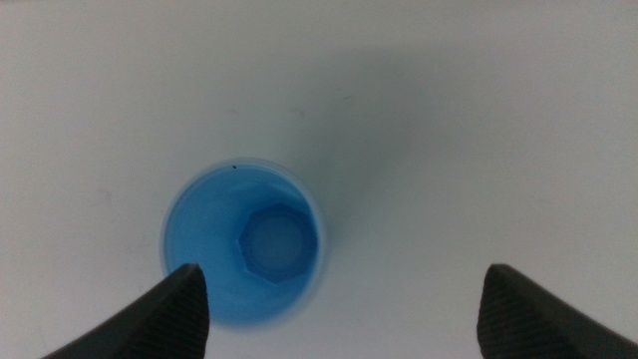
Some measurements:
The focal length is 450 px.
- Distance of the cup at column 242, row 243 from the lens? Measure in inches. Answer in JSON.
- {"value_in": 10.4}
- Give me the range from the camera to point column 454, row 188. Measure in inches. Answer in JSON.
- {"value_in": 10.2}
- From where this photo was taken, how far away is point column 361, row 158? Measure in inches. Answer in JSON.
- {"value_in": 10.5}
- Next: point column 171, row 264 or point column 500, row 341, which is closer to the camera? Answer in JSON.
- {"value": "point column 500, row 341"}
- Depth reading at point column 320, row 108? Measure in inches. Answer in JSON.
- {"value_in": 10.8}
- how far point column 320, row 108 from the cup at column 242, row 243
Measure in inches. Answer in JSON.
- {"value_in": 3.7}
